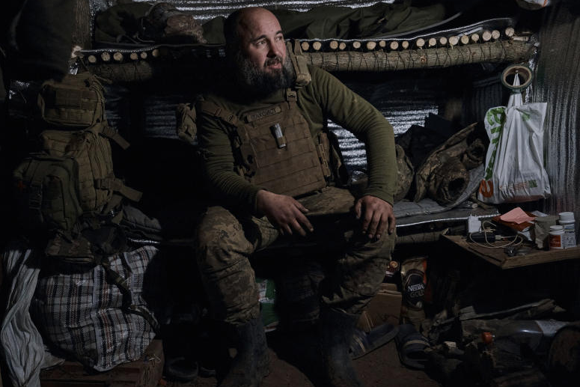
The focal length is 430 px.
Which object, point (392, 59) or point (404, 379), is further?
point (392, 59)

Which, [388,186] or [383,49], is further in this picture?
[383,49]

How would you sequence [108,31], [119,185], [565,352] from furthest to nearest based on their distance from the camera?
[108,31] > [119,185] > [565,352]

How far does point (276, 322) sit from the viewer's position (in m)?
3.22

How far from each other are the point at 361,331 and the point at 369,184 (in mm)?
1131

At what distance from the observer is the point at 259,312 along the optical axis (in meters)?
2.57

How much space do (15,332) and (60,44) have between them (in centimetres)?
216

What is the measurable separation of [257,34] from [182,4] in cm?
182

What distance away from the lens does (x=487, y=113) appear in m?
3.34

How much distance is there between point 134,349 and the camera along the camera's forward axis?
268 cm

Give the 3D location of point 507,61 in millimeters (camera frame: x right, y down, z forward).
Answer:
(1684, -1022, 3374)

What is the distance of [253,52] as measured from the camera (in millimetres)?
2703

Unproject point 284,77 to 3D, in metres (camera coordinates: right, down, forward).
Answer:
(-0.04, -0.75, 2.76)

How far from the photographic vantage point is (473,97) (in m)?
4.13

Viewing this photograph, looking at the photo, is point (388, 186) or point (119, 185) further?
point (119, 185)

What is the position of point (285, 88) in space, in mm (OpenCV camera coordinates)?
(-31, -693, 2828)

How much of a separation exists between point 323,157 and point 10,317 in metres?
2.13

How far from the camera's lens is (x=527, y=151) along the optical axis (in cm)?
319

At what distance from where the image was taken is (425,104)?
14.4ft

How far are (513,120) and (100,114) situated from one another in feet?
9.74

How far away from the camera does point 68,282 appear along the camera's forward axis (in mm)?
2559

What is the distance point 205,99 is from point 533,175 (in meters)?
2.39

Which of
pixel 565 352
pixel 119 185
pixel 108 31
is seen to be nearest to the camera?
pixel 565 352
